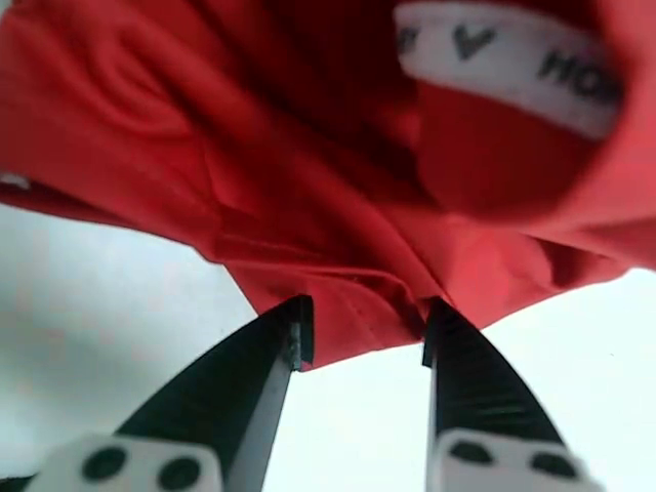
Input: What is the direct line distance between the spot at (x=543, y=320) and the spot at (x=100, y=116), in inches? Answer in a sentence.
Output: The real-world distance between the spot at (x=543, y=320) and the spot at (x=100, y=116) is approximately 5 inches.
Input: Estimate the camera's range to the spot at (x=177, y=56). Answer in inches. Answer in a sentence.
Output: The camera is separated from the spot at (x=177, y=56) by 4 inches.
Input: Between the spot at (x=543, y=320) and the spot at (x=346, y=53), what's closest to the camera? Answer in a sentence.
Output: Looking at the spot at (x=543, y=320) and the spot at (x=346, y=53), the camera sits closer to the spot at (x=346, y=53).
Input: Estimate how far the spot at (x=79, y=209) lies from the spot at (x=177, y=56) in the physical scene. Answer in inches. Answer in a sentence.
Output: The 3D distance between the spot at (x=177, y=56) and the spot at (x=79, y=209) comes to 2 inches.
